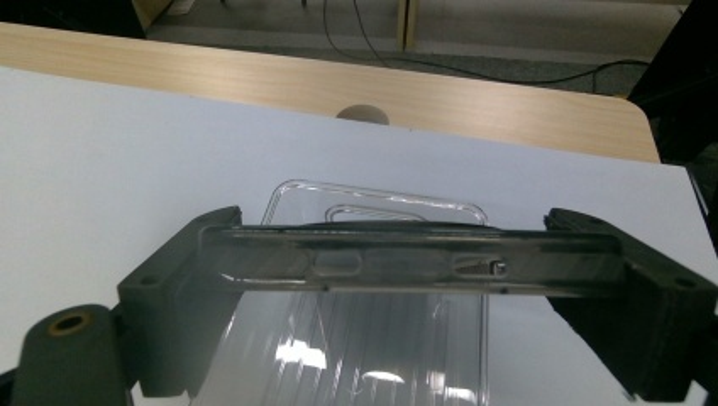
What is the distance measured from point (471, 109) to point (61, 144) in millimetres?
355

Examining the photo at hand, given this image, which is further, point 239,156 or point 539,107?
point 539,107

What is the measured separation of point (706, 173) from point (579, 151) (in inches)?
48.55

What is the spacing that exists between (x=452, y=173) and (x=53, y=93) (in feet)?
1.209

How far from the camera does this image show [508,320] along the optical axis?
210 mm

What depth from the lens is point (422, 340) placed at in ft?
0.669

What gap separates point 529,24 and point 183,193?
175.4cm

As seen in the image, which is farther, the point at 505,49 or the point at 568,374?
the point at 505,49

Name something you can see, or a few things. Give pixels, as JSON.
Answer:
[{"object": "clear strip", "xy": [407, 257]}]

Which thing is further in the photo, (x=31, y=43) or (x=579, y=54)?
(x=579, y=54)

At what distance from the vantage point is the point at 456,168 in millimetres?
275

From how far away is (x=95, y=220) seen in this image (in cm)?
25.8

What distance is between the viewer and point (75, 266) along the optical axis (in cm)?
23.8

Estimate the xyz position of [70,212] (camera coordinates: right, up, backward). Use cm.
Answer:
(-20.7, -0.8, -26.3)

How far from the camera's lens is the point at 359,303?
217 mm

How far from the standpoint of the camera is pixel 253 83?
375 mm

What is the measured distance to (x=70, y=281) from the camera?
232mm

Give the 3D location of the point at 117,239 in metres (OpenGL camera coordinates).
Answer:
(-0.164, -0.026, -0.249)
